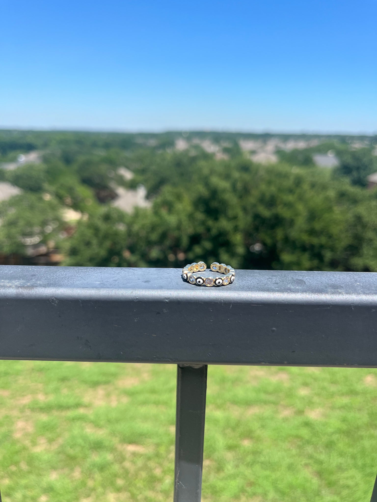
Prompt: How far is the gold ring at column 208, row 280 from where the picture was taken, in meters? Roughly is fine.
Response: 0.21 meters.

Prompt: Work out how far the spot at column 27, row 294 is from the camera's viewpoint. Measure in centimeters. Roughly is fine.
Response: 21 centimeters.

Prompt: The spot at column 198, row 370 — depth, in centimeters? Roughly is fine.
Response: 21 centimeters.

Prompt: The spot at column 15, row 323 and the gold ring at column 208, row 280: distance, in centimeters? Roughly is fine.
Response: 8 centimeters.

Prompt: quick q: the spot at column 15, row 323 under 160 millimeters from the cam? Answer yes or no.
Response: No.

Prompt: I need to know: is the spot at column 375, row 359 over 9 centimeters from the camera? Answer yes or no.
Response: Yes.

